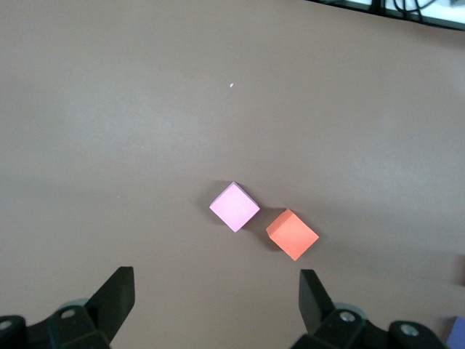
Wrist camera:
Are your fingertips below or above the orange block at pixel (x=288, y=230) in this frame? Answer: below
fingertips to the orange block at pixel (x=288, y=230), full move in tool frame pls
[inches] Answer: right 4.0 inches, down 2.3 inches, forward 12.5 inches
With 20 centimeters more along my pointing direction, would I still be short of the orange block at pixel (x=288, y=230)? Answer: yep
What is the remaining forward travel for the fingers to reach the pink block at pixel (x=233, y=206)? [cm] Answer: around 31.9 centimeters
